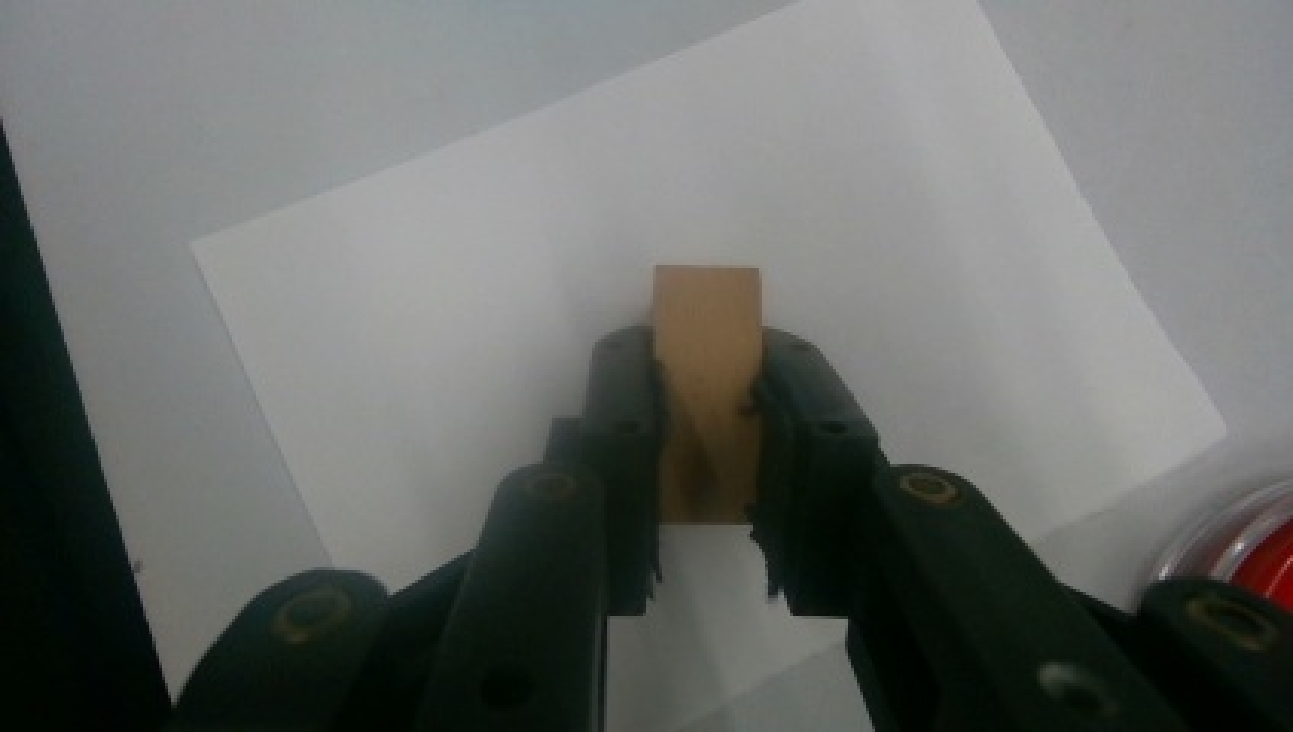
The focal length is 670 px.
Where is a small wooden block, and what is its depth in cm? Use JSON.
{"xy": [705, 312], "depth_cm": 9.1}
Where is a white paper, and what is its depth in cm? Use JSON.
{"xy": [827, 154], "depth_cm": 12.0}
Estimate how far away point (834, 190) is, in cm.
12.0
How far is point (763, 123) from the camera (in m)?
0.12
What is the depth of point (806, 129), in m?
0.12
